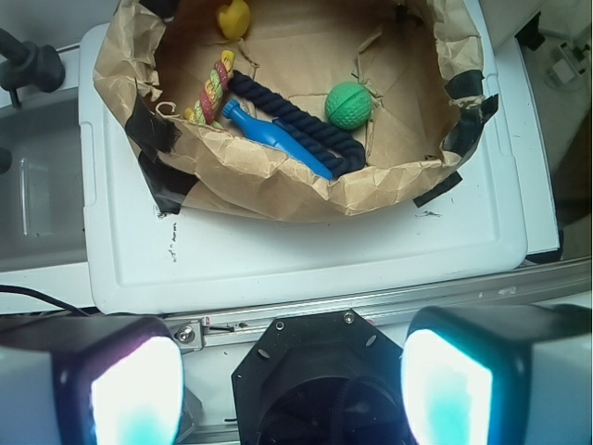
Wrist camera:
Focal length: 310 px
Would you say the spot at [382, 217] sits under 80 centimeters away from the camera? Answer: Yes.
